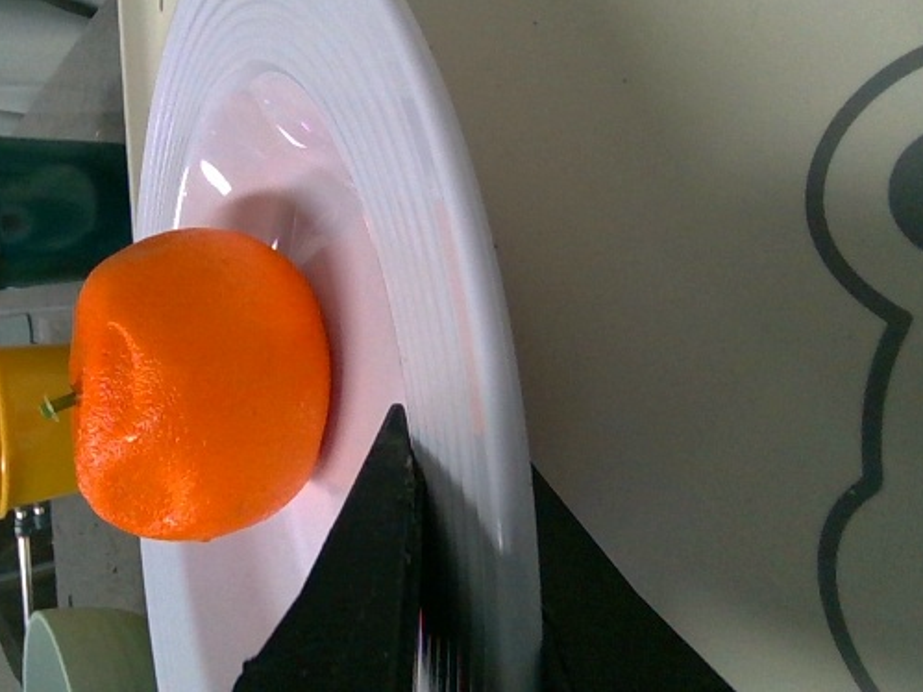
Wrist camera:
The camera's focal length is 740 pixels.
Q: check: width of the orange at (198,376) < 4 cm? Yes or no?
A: no
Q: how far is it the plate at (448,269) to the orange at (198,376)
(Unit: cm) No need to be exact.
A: Just about 9 cm.
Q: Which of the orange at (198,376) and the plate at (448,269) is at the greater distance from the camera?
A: The orange sits farther back.
